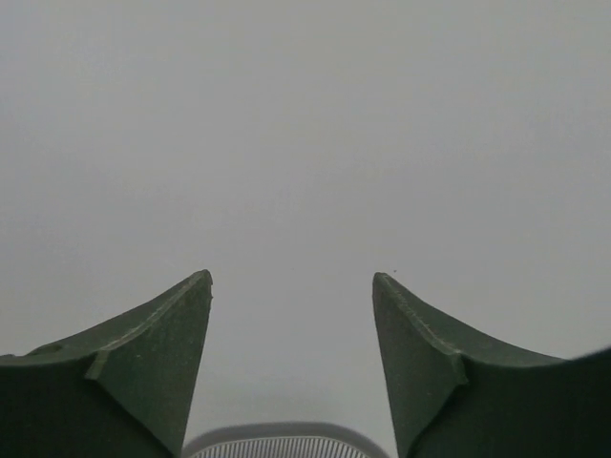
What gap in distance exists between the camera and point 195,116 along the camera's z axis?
43.9cm

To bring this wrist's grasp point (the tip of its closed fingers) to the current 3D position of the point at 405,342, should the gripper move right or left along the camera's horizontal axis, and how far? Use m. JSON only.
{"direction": "right", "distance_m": 0.033}

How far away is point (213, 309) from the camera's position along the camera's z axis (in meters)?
0.48

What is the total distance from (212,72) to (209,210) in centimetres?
16.2

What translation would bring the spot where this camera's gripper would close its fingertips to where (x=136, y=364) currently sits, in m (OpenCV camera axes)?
(-0.032, 0.011, -0.065)

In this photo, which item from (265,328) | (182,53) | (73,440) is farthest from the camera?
(265,328)

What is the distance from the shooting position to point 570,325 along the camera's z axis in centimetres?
51.8

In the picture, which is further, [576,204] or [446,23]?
[576,204]

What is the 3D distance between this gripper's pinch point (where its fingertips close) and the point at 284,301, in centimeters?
34.1

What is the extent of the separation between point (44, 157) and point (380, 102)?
402mm

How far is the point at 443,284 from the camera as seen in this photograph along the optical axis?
0.49 m

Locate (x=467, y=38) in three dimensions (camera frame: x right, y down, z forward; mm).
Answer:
(190, -234, 444)

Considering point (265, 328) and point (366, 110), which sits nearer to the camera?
point (366, 110)

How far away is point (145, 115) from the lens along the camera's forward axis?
0.43 m

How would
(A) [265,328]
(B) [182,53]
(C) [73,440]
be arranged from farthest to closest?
(A) [265,328], (B) [182,53], (C) [73,440]

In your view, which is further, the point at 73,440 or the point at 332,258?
the point at 332,258

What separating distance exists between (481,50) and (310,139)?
0.23m

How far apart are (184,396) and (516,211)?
487 millimetres

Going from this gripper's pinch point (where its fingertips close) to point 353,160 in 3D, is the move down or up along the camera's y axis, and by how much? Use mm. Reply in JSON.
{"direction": "up", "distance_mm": 108}

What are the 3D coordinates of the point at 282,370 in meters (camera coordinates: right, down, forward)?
(-0.035, 0.182, 0.496)

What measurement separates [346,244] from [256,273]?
0.12 metres

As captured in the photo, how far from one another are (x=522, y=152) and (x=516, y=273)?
0.16 meters

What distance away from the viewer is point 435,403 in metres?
0.08

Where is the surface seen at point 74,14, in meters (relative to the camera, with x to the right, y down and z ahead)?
(-0.260, -0.244, 0.411)

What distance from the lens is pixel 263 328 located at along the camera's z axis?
48.5 centimetres

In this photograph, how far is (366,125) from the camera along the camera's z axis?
1.489ft

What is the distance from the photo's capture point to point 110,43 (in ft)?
1.38
